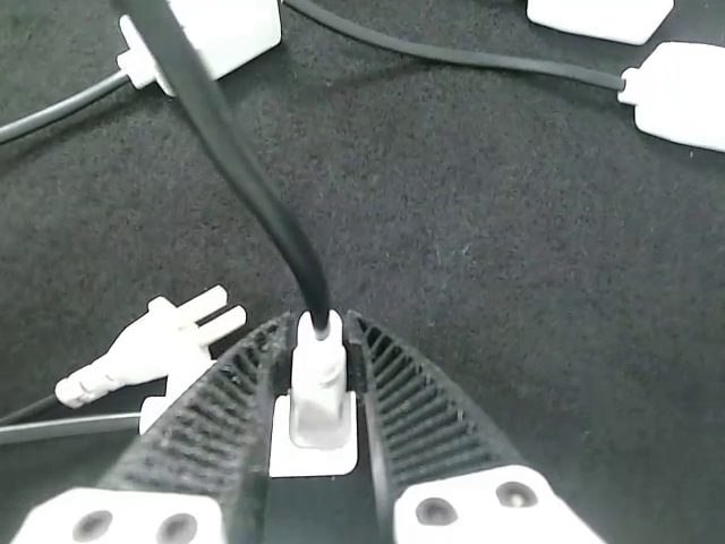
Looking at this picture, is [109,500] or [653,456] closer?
[109,500]

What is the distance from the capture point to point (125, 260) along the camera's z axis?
0.162 metres

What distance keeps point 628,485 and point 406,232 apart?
97 mm

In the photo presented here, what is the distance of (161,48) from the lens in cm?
6.5

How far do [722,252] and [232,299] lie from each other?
16.0cm

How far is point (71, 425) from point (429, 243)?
118mm

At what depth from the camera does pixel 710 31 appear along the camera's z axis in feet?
0.664

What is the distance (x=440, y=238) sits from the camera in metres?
0.168

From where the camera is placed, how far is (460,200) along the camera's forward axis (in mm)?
173

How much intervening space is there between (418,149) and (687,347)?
0.347 feet

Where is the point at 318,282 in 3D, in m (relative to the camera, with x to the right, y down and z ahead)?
(-0.007, 0.004, 0.104)

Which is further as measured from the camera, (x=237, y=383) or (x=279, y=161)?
(x=279, y=161)

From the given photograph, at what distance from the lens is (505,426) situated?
0.149 m

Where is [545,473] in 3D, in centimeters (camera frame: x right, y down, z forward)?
(5.3, 5.9, 14.6)

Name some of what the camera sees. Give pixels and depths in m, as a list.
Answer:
- white plug (318, 391): 0.119 m
- loose two-prong plug (171, 338): 0.137 m

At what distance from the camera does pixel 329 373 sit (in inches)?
4.65

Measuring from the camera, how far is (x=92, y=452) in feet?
0.470

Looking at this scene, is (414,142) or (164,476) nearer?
(164,476)
